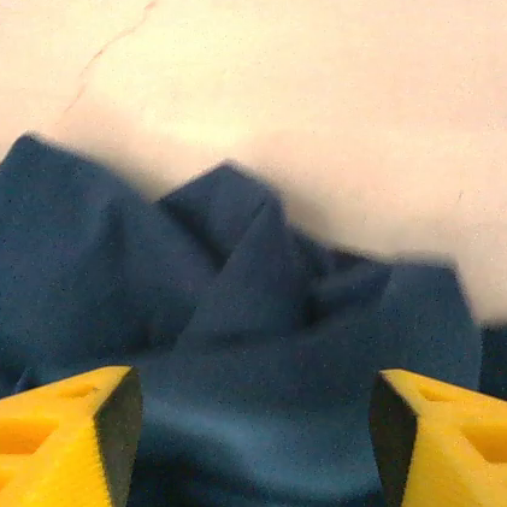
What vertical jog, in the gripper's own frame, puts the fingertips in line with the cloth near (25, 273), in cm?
2.2 down
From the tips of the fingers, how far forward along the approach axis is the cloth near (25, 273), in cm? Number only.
7.6
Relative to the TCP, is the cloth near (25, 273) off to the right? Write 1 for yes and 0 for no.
0
